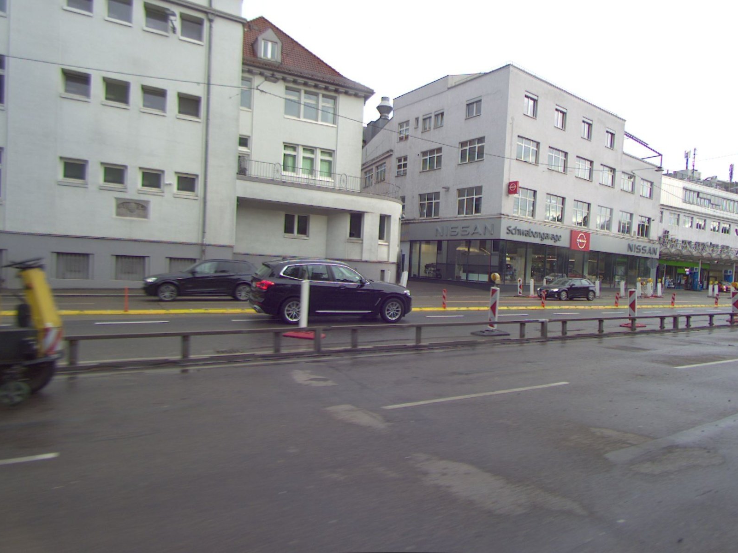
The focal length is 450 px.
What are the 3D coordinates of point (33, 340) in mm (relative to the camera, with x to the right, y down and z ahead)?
(-3699, 687, 5285)

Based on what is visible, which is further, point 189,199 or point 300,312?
point 189,199

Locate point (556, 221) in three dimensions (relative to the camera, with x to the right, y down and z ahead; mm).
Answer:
(16550, -4617, 38949)

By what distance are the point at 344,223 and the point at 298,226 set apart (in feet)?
16.7

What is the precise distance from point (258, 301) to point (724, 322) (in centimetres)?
1605

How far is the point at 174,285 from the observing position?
18388mm

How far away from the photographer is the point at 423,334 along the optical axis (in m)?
11.2

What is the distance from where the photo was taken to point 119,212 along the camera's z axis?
73.7 ft

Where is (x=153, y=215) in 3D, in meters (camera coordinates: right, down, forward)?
(-10.46, -2.84, 22.96)

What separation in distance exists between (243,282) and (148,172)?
14.9 m

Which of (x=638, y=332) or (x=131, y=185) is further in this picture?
(x=131, y=185)

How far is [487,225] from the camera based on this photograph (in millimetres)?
35144

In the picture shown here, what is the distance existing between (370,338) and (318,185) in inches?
702

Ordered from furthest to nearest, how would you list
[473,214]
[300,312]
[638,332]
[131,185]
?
[473,214] > [131,185] > [638,332] > [300,312]

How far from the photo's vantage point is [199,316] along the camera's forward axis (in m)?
12.0

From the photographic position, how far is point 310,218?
28267 mm

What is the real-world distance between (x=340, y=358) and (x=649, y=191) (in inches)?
2072

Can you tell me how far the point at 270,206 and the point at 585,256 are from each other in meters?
35.7

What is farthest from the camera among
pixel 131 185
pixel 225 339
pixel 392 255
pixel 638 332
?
pixel 392 255

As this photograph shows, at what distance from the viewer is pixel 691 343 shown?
35.1 feet

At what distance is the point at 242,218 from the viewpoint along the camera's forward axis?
86.6 feet

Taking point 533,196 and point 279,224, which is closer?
point 279,224

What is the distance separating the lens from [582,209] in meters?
41.3
